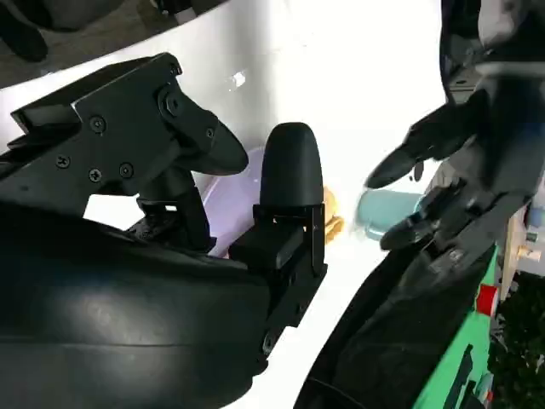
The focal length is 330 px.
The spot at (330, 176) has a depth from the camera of 50.1 centimetres.
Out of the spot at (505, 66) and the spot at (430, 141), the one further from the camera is the spot at (430, 141).
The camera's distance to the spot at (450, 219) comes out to 23.5 centimetres.
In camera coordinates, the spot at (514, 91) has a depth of 19.0 centimetres.
